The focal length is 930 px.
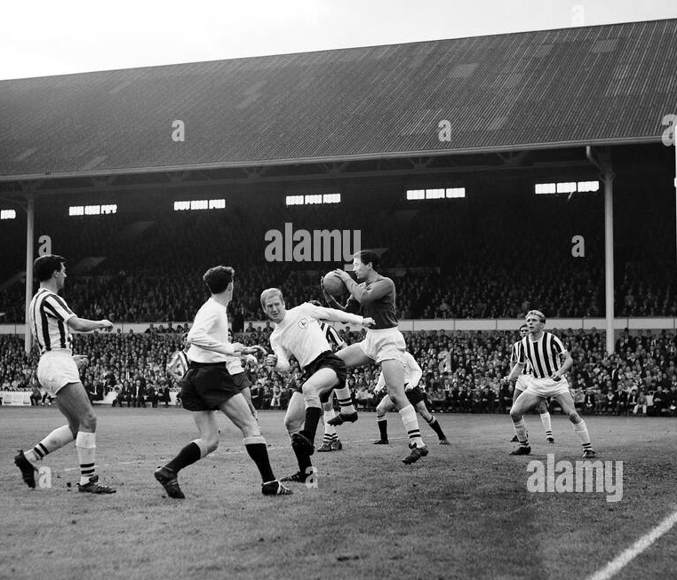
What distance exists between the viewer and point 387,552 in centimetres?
635

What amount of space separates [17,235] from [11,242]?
351 mm

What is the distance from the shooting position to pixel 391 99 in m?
32.0

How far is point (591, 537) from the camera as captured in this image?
22.9 ft

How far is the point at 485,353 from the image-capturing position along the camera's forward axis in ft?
90.0

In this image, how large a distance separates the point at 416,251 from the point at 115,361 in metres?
11.0

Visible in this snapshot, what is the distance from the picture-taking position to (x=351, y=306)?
43.5 ft

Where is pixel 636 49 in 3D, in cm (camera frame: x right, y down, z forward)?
(1006, -814, 3181)

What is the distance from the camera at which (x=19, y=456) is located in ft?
30.5

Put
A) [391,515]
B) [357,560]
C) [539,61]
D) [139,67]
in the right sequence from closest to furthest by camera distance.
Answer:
[357,560] → [391,515] → [539,61] → [139,67]

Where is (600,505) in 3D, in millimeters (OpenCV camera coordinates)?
(2353, 1943, 8470)

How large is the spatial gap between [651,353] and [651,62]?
10.4 meters

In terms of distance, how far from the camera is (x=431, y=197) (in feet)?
110

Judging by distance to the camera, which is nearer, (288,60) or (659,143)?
(659,143)

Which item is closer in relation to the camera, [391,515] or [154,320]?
[391,515]

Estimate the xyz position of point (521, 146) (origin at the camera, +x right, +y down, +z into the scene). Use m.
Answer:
(5.22, -4.08, 26.74)

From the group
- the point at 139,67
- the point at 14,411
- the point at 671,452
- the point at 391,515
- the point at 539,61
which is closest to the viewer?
the point at 391,515

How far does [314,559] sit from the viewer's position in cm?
611

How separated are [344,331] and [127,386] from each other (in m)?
7.24

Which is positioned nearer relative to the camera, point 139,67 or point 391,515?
point 391,515

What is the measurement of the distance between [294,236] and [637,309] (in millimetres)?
12303

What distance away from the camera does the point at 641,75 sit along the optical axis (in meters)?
29.7

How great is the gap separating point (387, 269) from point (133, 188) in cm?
1039
